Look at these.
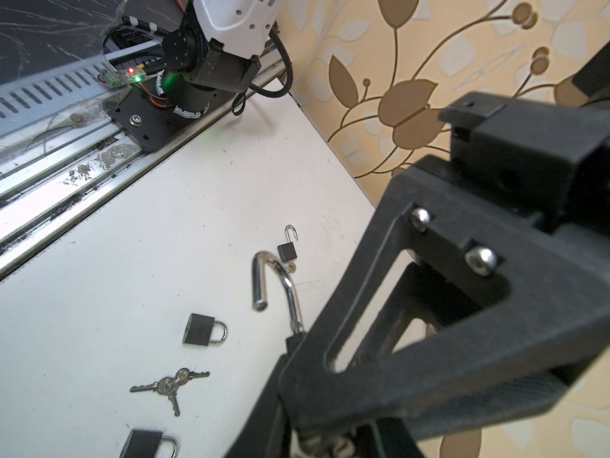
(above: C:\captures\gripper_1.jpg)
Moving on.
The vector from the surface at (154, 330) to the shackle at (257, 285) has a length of 0.138m.
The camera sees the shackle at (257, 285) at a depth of 0.400m.
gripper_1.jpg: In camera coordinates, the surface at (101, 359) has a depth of 0.273m.
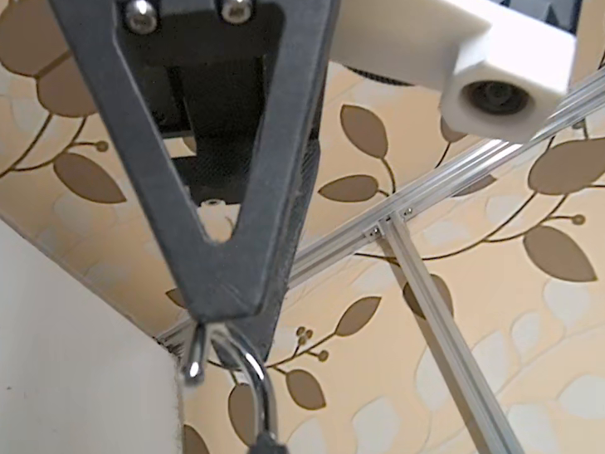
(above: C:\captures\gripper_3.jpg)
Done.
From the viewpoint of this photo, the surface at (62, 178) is 0.752m away.
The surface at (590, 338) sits 0.685m from the camera.
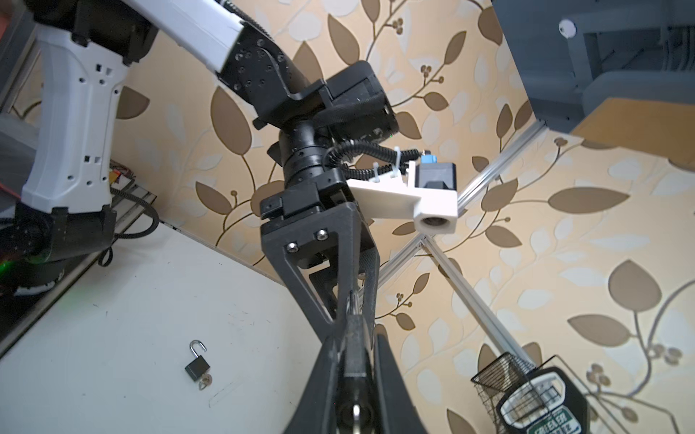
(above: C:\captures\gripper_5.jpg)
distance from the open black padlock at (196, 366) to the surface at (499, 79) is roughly 0.995m
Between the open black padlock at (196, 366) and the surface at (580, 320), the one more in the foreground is the open black padlock at (196, 366).
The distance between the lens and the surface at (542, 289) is 0.587m.
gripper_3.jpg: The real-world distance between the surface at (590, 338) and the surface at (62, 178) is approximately 0.697m.
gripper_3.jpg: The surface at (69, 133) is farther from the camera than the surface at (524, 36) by 0.556m.
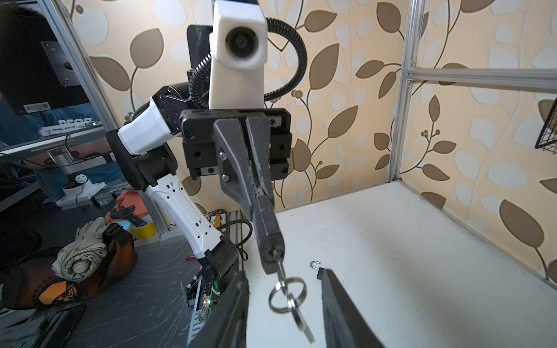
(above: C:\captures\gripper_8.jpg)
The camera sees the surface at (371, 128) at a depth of 0.826m.
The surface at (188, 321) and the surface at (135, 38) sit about 0.718m from each other.
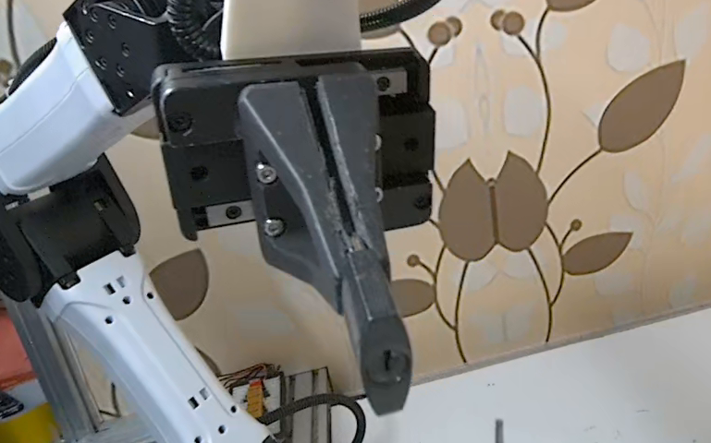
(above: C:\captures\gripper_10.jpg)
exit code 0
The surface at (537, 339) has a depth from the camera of 0.898m.
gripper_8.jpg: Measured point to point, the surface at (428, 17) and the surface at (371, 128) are 0.377m apart.
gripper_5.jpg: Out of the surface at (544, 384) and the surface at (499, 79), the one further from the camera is the surface at (499, 79).
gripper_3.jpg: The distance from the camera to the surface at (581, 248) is 0.756m.
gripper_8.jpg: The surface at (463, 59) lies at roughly 0.569m from the camera.
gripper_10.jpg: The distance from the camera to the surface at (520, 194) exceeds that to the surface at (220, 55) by 0.544m.
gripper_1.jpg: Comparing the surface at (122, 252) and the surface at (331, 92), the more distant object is the surface at (331, 92).
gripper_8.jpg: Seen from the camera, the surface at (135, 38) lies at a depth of 0.543m.
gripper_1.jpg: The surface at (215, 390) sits 0.330m from the camera.
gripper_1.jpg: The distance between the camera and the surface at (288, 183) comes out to 0.503m.
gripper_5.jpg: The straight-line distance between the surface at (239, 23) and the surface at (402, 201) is 0.210m.
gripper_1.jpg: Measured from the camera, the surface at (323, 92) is 0.619m away.
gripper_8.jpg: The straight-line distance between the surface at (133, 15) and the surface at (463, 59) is 0.931m.
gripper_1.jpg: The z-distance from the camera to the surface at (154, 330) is 0.306m.
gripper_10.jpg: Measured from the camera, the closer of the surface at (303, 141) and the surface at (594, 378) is the surface at (303, 141).
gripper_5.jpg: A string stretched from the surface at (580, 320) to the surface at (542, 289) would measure 0.089m.
